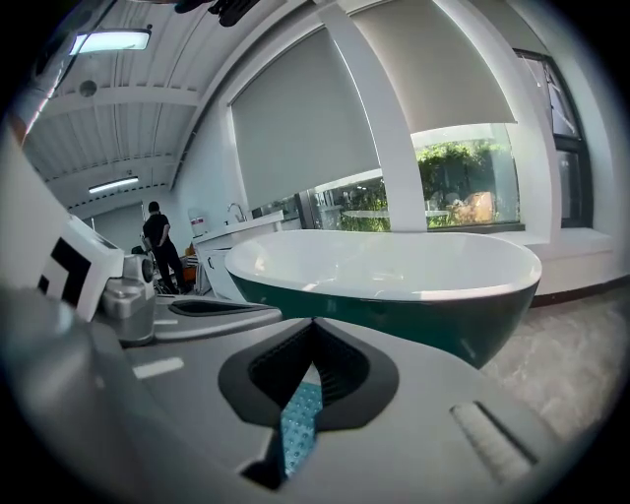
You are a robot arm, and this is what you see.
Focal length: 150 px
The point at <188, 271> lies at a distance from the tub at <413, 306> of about 129.2 inches.
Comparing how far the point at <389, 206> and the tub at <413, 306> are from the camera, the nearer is the tub at <413, 306>.
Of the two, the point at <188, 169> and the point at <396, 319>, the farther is the point at <188, 169>.
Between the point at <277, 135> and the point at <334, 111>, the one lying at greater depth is the point at <277, 135>.
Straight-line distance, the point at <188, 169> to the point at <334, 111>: 117.6 inches.
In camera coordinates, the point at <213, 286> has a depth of 57.9 inches.
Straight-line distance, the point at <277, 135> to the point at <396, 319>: 63.6 inches.
